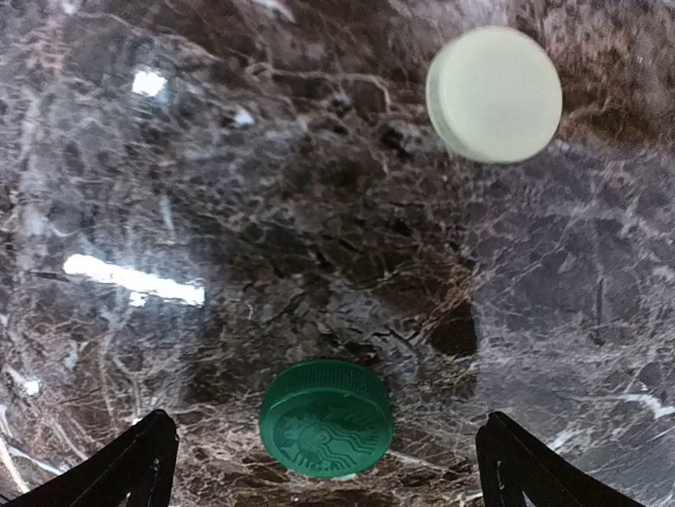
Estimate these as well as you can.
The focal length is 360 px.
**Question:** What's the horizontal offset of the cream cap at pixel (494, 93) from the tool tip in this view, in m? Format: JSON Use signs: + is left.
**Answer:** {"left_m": -0.037}

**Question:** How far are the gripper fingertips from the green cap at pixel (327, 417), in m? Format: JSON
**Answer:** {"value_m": 0.008}

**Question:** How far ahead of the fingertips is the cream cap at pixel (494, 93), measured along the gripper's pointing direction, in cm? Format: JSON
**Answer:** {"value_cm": 1.6}

